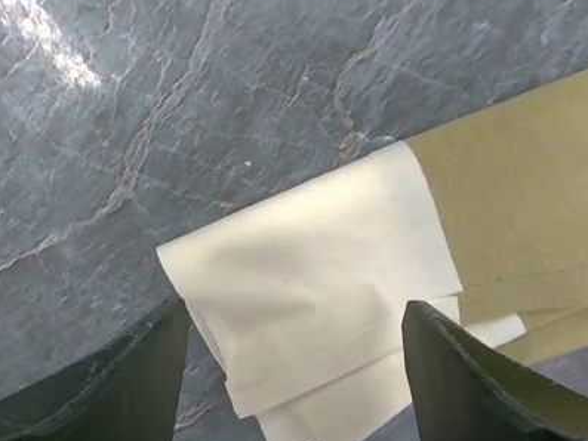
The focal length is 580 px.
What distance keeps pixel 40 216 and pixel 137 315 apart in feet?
0.128

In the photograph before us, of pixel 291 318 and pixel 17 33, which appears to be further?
pixel 291 318

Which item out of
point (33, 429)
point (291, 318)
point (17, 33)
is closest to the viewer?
point (33, 429)

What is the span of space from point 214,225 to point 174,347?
0.036m

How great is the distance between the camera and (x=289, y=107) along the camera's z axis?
15.9cm

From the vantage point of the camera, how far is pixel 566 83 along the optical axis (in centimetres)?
15.8

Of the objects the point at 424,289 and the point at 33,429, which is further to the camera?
the point at 424,289

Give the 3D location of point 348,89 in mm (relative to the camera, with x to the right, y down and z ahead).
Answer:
(15, -36, 160)

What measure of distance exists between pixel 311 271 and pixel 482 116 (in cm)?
6.3

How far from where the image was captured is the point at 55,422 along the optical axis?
3.04 inches

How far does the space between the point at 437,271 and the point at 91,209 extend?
9.9 cm

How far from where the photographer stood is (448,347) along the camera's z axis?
0.109 meters

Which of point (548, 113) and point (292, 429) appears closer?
point (548, 113)

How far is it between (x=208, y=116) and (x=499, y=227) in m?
0.087

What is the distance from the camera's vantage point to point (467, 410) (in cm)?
9.2

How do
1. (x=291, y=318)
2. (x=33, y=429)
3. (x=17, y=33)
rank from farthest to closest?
(x=291, y=318), (x=17, y=33), (x=33, y=429)

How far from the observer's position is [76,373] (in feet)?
0.320

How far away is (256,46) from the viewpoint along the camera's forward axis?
15.3 cm

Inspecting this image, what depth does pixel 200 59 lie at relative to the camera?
0.498ft

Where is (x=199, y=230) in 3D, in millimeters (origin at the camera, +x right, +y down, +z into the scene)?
(-26, 3, 158)

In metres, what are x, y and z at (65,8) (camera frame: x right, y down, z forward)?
(-0.056, -0.052, 0.143)

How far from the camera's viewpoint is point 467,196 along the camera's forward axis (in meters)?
0.159
